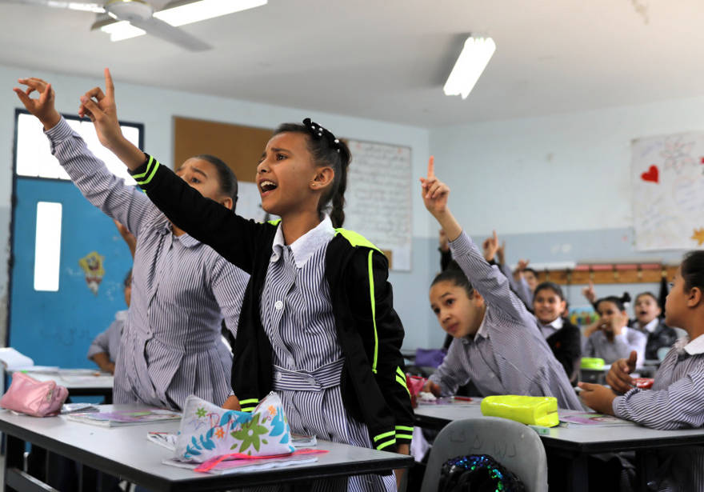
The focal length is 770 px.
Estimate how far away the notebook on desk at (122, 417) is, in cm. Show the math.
Opposite edges: (74, 421), (174, 411)
True size ≈ 24.1 cm
Apparent size = √((174 − 74)² + (421 − 411)²) = 100 px
Depth = focal length × true size / apparent size = 770 × 24.1 / 100 = 185.6 cm
